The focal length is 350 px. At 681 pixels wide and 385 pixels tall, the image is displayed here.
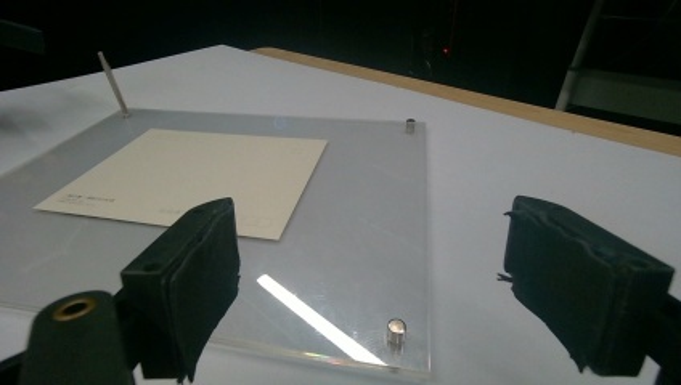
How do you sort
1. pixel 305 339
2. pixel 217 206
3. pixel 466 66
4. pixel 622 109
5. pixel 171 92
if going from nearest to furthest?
pixel 217 206, pixel 305 339, pixel 171 92, pixel 622 109, pixel 466 66

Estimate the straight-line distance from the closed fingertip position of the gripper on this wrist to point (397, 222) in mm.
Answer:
118

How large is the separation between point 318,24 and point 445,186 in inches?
53.95

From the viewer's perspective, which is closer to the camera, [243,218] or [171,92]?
[243,218]

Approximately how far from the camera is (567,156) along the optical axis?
0.964 feet

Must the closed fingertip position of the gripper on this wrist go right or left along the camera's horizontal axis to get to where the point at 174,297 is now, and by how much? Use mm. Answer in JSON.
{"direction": "left", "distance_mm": 37}

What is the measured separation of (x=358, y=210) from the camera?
23.6 centimetres

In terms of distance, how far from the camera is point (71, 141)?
327mm

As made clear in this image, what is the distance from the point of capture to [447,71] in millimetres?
1899

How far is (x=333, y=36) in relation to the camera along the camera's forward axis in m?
1.485

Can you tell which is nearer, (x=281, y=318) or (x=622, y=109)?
(x=281, y=318)

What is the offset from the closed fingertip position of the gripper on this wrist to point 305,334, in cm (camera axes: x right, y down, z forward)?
(-2.5, 6.0, 5.0)

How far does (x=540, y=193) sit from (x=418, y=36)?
1750mm

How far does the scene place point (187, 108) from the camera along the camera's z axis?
395mm

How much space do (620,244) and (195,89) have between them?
469mm

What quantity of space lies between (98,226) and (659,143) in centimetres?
48.9

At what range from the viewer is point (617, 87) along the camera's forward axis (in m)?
1.343

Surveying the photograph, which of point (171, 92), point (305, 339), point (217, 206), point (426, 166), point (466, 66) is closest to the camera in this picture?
point (217, 206)

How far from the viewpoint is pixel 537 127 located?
13.42 inches

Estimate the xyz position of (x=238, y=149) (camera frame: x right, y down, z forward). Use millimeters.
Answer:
(-89, -37, 308)

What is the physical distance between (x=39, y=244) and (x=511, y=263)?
0.261m

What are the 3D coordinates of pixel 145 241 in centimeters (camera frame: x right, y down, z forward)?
(-12.0, 3.0, 21.5)

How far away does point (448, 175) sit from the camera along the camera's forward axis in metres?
0.271

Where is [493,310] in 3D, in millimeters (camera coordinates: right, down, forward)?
(76, 58, 171)

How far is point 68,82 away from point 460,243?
55.1cm

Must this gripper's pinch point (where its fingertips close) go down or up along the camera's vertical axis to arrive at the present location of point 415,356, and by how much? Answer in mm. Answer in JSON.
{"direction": "down", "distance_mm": 66}
